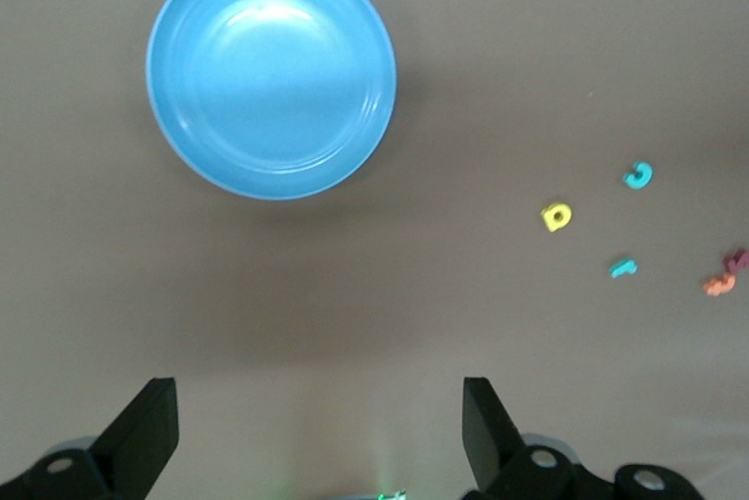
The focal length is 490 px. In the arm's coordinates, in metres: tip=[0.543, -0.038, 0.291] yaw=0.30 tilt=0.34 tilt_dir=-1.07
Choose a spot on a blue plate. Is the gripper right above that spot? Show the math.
Blue plate: pixel (271, 62)
Where the gripper would land: (315, 141)
Offset right in the picture: about -0.033 m
Offset up in the picture: about 0.068 m
Picture right, in the arm's axes = (cos(yaw), sin(yaw)) = (cos(0.30), sin(0.30)) = (0.955, 0.296)
Picture up, in the arm's axes = (-sin(yaw), cos(yaw)) = (-0.296, 0.955)
Move = offset right * picture right + offset up * picture up = -0.033 * (0.955, 0.296) + 0.068 * (-0.296, 0.955) = (-0.052, 0.055) m
Goal = tip + move = (0.543, -0.038) + (-0.052, 0.055) = (0.491, 0.017) m
Distance to move = sqrt((-0.052)^2 + 0.055^2) = 0.076 m
Lined up (within 0.02 m)? 0.076 >= 0.02, so no
